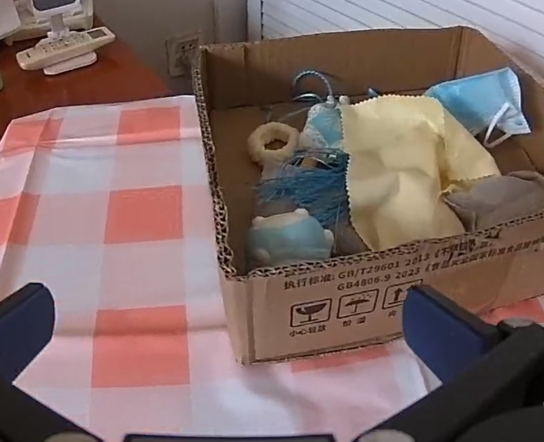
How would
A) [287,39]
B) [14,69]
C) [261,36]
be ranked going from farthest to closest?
[261,36] > [14,69] > [287,39]

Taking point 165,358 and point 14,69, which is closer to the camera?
point 165,358

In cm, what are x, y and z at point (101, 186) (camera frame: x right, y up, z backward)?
(-13.2, 2.5, -40.1)

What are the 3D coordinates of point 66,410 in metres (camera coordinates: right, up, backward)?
(-0.109, -0.106, -0.265)

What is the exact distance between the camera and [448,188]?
1.089 feet

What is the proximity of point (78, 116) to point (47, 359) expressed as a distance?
0.858 ft

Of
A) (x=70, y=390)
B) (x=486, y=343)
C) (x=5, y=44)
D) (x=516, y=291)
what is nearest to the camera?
(x=486, y=343)

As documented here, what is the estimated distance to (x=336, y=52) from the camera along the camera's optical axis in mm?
445

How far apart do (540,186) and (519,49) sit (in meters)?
0.313

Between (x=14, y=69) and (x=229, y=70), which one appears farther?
(x=14, y=69)

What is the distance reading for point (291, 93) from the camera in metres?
0.461

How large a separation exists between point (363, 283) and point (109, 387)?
0.148m

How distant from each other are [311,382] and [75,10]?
58.4 cm

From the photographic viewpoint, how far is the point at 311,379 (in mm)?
287

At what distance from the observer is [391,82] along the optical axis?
474 millimetres

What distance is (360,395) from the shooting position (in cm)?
27.9

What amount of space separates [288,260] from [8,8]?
692 millimetres

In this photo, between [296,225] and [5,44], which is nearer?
[296,225]

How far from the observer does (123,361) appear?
0.957 feet

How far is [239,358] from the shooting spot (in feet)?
0.936

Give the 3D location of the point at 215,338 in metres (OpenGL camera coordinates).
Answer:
(-0.032, -0.069, -0.306)

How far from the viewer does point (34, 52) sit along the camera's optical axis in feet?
2.102

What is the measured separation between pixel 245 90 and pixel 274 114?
0.108ft
